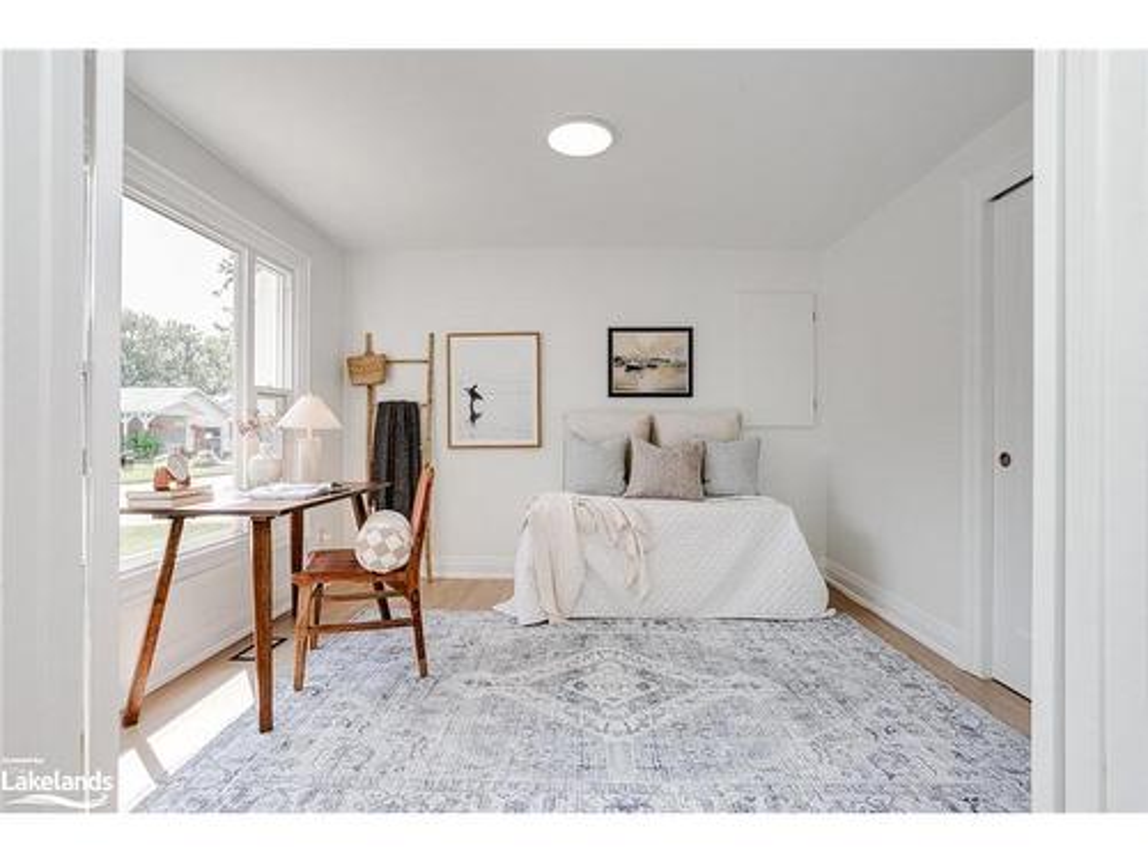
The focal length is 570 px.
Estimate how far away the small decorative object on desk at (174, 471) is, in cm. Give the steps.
Edges: (172, 452), (172, 490)
True size ≈ 14.8 cm
Apparent size = 490 − 452 = 38 px
Distance from the camera = focal length × true size ÷ apparent size = 570 × 14.8 ÷ 38 = 222.0 cm
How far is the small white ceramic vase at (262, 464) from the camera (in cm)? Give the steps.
Edges: (262, 443), (262, 486)
True size ≈ 19.8 cm
Apparent size = 486 − 443 = 43 px
Distance from the camera = focal length × true size ÷ apparent size = 570 × 19.8 ÷ 43 = 262.5 cm
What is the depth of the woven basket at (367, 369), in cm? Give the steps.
Edges: (346, 369), (388, 369)
True size ≈ 30.4 cm
Apparent size = 388 − 346 = 42 px
Distance from the camera = focal length × true size ÷ apparent size = 570 × 30.4 ÷ 42 = 412.6 cm
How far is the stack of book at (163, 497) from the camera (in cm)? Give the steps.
Edges: (123, 500), (213, 493)
True size ≈ 33.2 cm
Apparent size = √((213 − 123)² + (500 − 493)²) = 90 px
Distance from the camera = focal length × true size ÷ apparent size = 570 × 33.2 ÷ 90 = 210.3 cm
